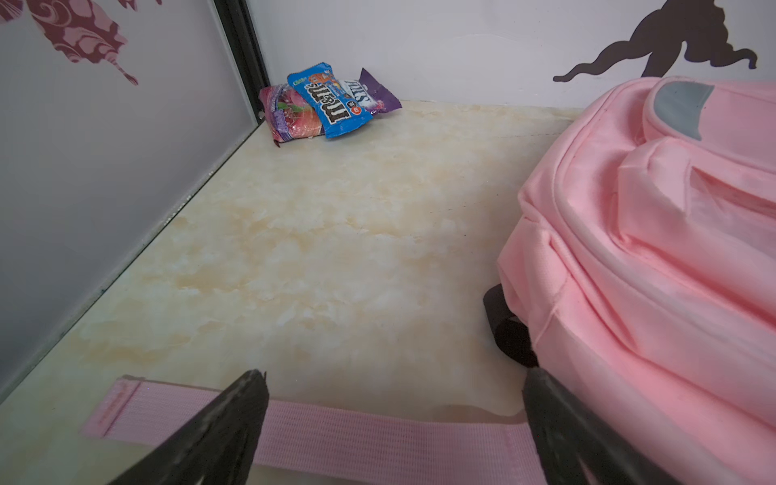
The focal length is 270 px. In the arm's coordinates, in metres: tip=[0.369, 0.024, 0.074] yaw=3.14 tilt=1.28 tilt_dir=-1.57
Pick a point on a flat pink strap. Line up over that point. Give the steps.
Flat pink strap: pixel (378, 436)
Going straight down, the gripper lands at: (391, 434)
Offset right in the picture ≈ -0.007 m
Offset up in the picture ≈ -0.001 m
Picture right, in the arm's axes = (cos(yaw), sin(yaw)) = (cos(3.14), sin(3.14)) = (-1.000, 0.002)
Picture up, in the arm's axes = (-sin(yaw), cos(yaw)) = (-0.002, -1.000)
Move = offset right × picture right + offset up × picture up = -0.007 × (-1.000, 0.002) + (-0.001) × (-0.002, -1.000) = (0.007, 0.001) m
Goal = tip + move = (0.369, 0.024) + (0.007, 0.001) = (0.376, 0.025) m
Distance to move = √(0.007² + 0.001²) = 0.007 m
Already lined up (within 0.02 m)? 0.007 < 0.02, so yes
